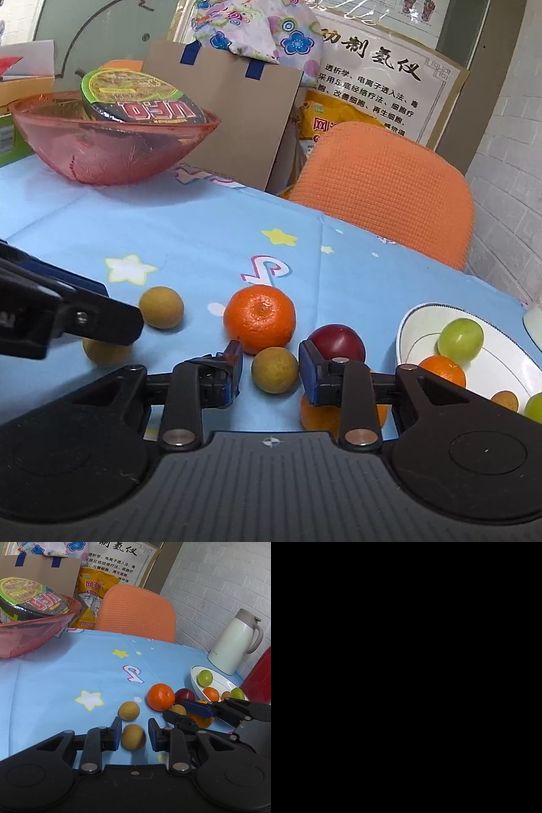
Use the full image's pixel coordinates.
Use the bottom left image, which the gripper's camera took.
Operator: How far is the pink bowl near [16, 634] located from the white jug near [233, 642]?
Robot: 593 millimetres
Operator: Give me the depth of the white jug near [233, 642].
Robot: Around 464 millimetres.
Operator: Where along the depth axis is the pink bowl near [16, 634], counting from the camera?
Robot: Depth: 150 millimetres.
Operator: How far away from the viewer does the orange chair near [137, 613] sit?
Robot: The orange chair near [137, 613] sits about 541 millimetres away.
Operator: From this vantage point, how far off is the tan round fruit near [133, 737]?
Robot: 150 millimetres, roughly.
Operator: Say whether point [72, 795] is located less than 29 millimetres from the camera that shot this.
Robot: No.
